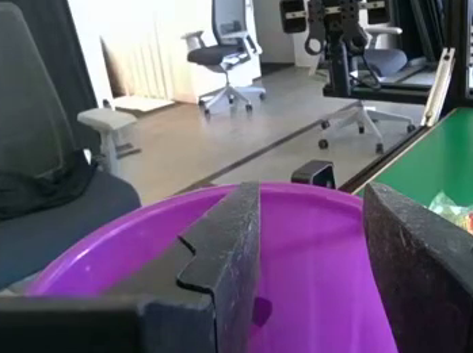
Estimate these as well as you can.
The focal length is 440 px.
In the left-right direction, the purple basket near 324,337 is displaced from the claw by 15 millimetres to the right.
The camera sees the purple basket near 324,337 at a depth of 249 millimetres.
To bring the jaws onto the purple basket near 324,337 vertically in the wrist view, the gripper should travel 141 millimetres down.
